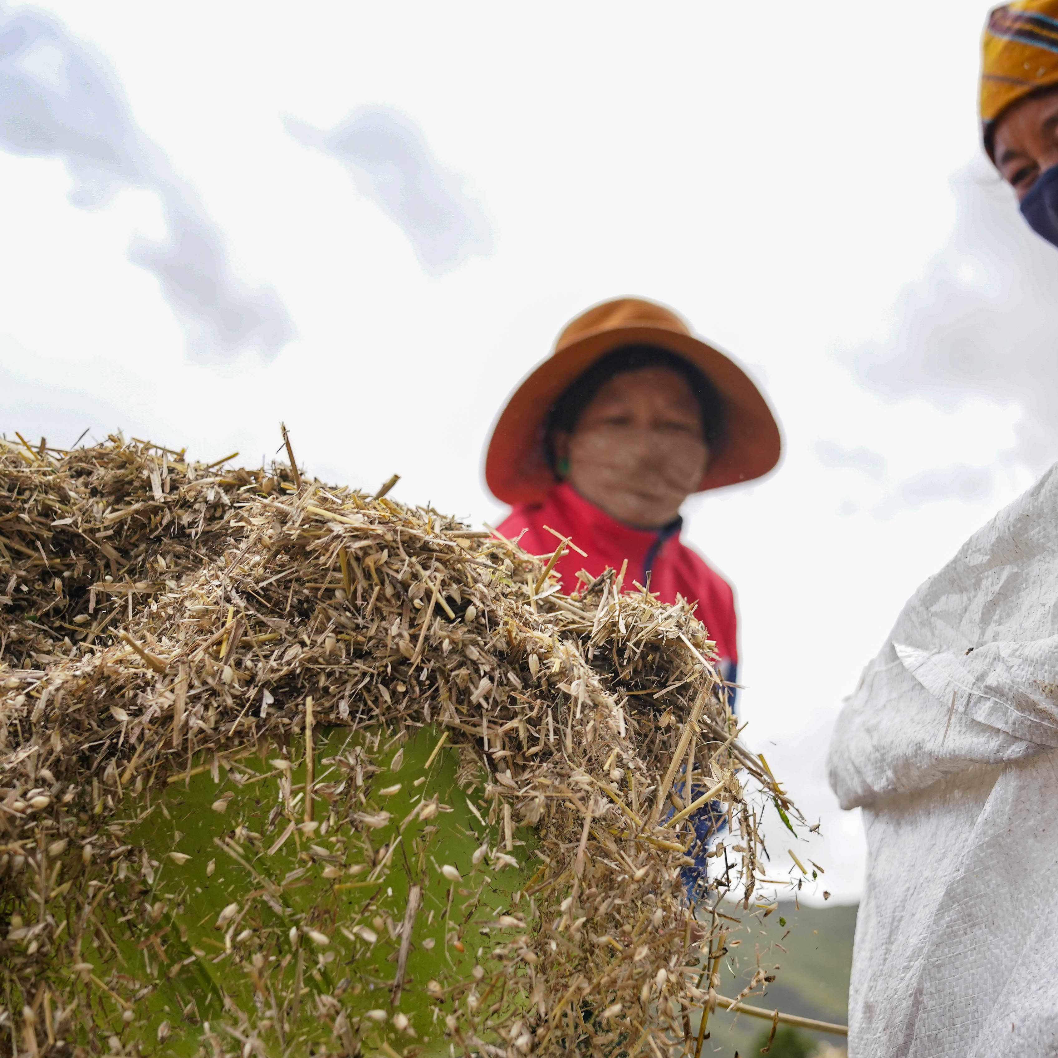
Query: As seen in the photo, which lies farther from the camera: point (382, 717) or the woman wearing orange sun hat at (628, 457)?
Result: the woman wearing orange sun hat at (628, 457)
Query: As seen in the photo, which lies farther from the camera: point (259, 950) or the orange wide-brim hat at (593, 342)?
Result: the orange wide-brim hat at (593, 342)
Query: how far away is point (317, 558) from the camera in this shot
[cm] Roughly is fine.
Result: 83 centimeters
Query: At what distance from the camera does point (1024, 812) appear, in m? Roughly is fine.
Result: 0.89 meters
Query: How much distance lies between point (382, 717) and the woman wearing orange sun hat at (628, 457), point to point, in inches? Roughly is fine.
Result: 38 inches
